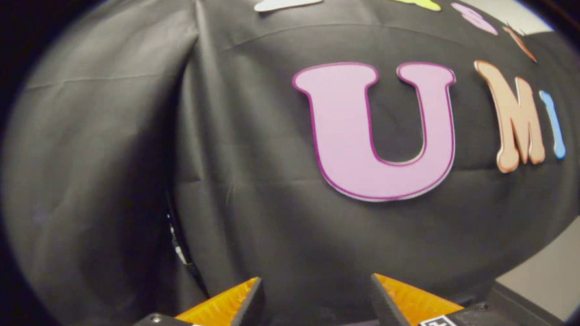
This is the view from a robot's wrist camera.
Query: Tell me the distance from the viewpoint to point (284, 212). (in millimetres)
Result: 379 millimetres
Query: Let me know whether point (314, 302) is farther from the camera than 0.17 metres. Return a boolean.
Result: True
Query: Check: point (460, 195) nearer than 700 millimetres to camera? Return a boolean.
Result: True
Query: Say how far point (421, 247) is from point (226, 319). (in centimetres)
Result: 40.4 centimetres
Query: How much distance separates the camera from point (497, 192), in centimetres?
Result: 29.7 centimetres
